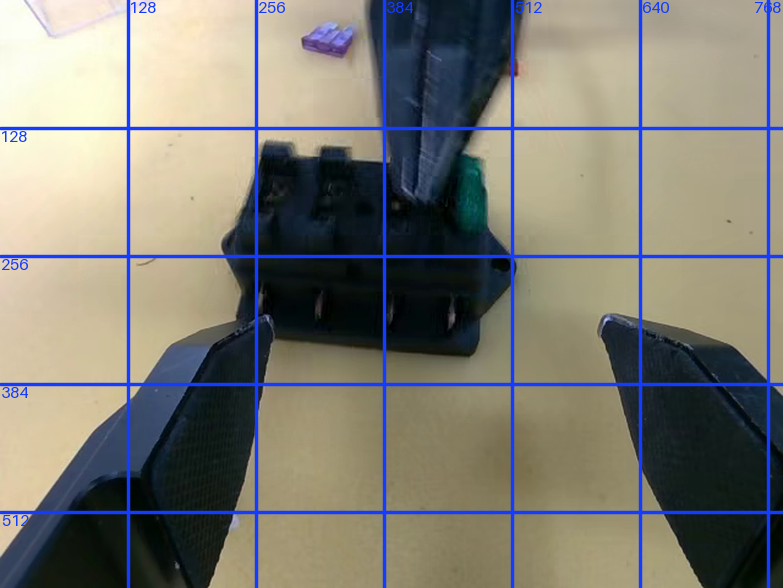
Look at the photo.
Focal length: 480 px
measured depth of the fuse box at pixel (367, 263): 114 mm.
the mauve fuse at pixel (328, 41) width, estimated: 19 mm.
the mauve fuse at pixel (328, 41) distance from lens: 195 mm.
